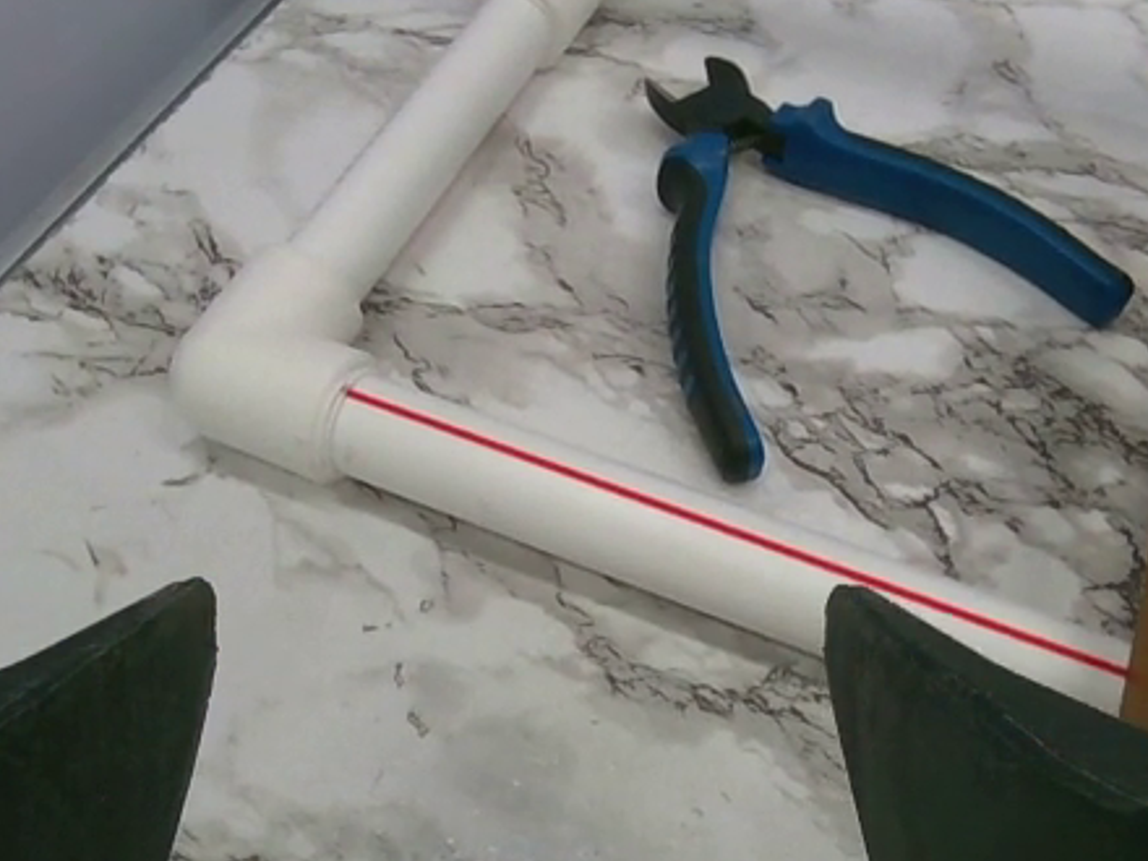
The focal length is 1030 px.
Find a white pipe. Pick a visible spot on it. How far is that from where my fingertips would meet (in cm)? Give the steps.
Where the fingertips would meet: pixel (518, 609), depth ≈ 14.9 cm
White pipe: pixel (755, 572), depth ≈ 21.3 cm
Ahead = object depth − fingertip depth = 21.3 − 14.9 = 6.4 cm
Right of the fingertips ≈ 4.6 cm
Down from the fingertips ≈ 0.0 cm
Straight-line distance = √(ahead² + right² + down²) = √(6.4² + 4.6² + 0.0²) = 7.9 cm
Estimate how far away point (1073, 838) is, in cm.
7.8
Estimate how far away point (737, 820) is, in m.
0.210
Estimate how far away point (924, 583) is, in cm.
21.0
